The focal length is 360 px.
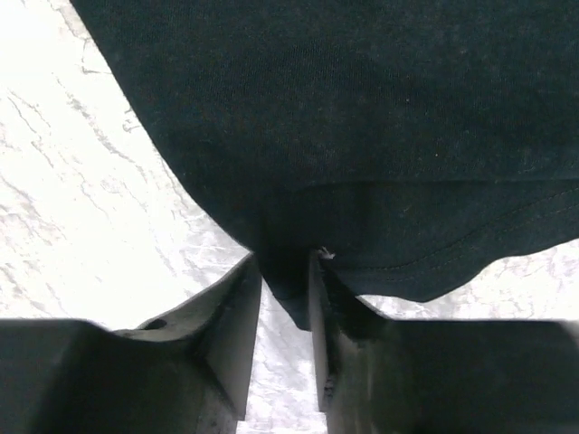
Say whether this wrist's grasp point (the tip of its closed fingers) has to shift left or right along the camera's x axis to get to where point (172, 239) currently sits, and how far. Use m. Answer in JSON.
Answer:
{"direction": "left", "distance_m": 0.047}

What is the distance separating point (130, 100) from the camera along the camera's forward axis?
116mm

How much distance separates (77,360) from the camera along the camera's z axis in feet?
0.106

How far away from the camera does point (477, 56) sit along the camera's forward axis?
104mm

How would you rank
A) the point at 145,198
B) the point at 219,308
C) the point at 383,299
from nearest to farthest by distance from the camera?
the point at 219,308
the point at 145,198
the point at 383,299

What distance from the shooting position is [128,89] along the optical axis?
113 millimetres

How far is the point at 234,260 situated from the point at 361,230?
0.057 m

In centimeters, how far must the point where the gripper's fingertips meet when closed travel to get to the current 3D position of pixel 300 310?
2.9

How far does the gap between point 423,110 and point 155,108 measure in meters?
0.086

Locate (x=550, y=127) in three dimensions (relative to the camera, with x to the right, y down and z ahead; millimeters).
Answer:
(81, -28, 112)

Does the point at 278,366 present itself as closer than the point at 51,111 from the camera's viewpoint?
No

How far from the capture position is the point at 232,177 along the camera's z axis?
0.126 metres

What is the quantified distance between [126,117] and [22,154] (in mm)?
45

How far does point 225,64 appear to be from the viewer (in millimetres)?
106

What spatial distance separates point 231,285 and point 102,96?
0.078 m

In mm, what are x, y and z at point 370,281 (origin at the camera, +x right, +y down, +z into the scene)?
(32, 29, 155)

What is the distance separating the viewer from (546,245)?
0.143 meters

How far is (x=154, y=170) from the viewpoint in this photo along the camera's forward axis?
0.437ft

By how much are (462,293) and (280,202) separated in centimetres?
9.9

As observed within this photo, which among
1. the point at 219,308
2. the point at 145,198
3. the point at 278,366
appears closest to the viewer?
the point at 219,308

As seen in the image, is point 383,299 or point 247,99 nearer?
point 247,99

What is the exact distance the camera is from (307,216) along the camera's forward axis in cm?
13.6

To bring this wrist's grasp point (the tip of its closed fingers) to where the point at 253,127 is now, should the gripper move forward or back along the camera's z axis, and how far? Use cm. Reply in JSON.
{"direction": "back", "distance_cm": 3.4}

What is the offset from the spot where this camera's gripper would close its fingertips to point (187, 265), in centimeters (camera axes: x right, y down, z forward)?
(-4.3, 0.4, 0.8)

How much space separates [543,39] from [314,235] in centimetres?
9.6

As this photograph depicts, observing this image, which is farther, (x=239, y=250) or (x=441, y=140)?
(x=239, y=250)

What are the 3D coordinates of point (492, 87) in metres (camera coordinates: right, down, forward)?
(0.060, -0.039, 0.108)
